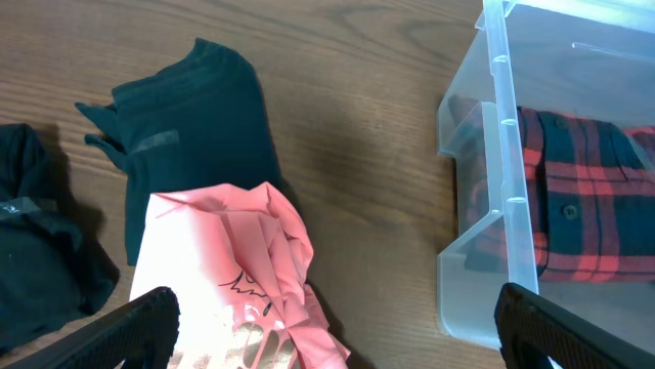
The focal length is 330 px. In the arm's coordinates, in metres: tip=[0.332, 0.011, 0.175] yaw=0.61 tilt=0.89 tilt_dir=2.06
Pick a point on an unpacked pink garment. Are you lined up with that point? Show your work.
Unpacked pink garment: at (226, 251)
Where the gripper would land, going straight down: (296, 320)
Gap right in the picture ≈ -0.047 m
Gap up in the picture ≈ 0.039 m
Picture right, in the arm's axes = (cos(yaw), sin(yaw)) = (cos(0.61), sin(0.61)) = (0.820, 0.573)
Picture up, in the arm's axes = (-sin(yaw), cos(yaw)) = (-0.573, 0.820)
Move = gap right × picture right + gap up × picture up = -0.047 × (0.820, 0.573) + 0.039 × (-0.573, 0.820) = (-0.061, 0.005) m
New position = tip + move = (0.332, 0.011) + (-0.061, 0.005) = (0.271, 0.016) m
Length of the move = √((-0.061)² + 0.005²) = 0.061 m
Lined up (within 0.02 m)? 0.061 ≥ 0.02, so no
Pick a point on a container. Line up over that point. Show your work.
Container: at (560, 57)
Where the gripper would land, going straight down: (296, 320)
Gap right in the picture ≈ 0.199 m
Gap up in the picture ≈ 0.196 m
Picture right, in the arm's axes = (cos(yaw), sin(yaw)) = (cos(0.61), sin(0.61)) = (0.820, 0.573)
Picture up, in the arm's axes = (-sin(yaw), cos(yaw)) = (-0.573, 0.820)
Move = gap right × picture right + gap up × picture up = 0.199 × (0.820, 0.573) + 0.196 × (-0.573, 0.820) = (0.051, 0.275) m
New position = tip + move = (0.332, 0.011) + (0.051, 0.275) = (0.383, 0.286) m
Length of the move = √(0.051² + 0.275²) = 0.280 m
Lined up before moving (within 0.02 m)? 0.280 ≥ 0.02, so no
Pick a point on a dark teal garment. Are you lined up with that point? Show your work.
Dark teal garment: at (182, 124)
Where the gripper would land, going straight down: (296, 320)
Gap right in the picture ≈ -0.103 m
Gap up in the picture ≈ 0.153 m
Picture right, in the arm's axes = (cos(yaw), sin(yaw)) = (cos(0.61), sin(0.61)) = (0.820, 0.573)
Picture up, in the arm's axes = (-sin(yaw), cos(yaw)) = (-0.573, 0.820)
Move = gap right × picture right + gap up × picture up = -0.103 × (0.820, 0.573) + 0.153 × (-0.573, 0.820) = (-0.172, 0.066) m
New position = tip + move = (0.332, 0.011) + (-0.172, 0.066) = (0.160, 0.077) m
Length of the move = √((-0.172)² + 0.066²) = 0.184 m
Lined up (within 0.02 m)? 0.184 ≥ 0.02, so no
